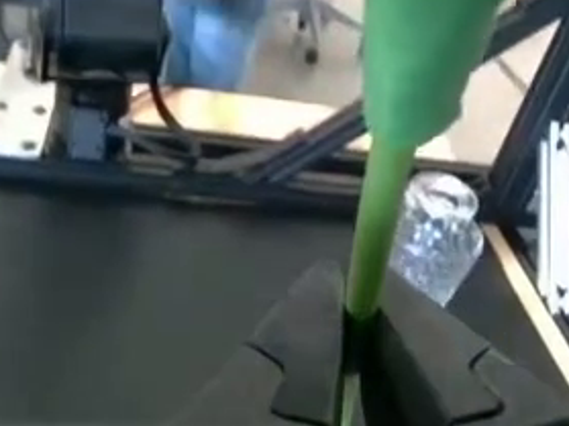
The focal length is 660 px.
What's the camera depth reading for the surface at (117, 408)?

roughly 36.6 cm

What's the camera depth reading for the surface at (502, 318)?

roughly 49.5 cm

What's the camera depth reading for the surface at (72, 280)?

roughly 43.2 cm

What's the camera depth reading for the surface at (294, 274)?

roughly 48.4 cm

